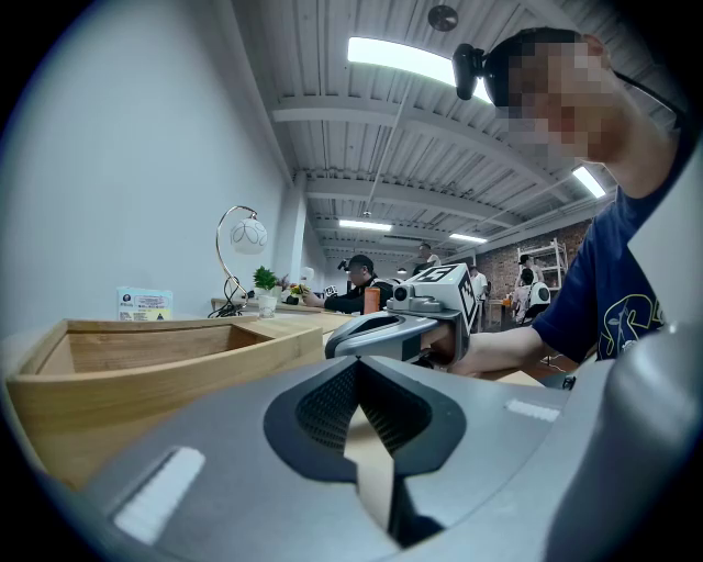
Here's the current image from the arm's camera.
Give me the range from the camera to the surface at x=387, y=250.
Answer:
That's 5.08m.
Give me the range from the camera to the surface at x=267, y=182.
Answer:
That's 1.91m.
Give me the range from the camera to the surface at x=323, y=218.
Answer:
That's 4.71m.
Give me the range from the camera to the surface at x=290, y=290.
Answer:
That's 1.51m.
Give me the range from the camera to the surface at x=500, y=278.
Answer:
That's 3.86m.
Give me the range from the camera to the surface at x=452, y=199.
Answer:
That's 3.17m.
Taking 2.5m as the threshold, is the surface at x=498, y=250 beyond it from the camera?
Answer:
Yes.
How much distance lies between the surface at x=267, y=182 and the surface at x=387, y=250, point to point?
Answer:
Just about 3.89m.
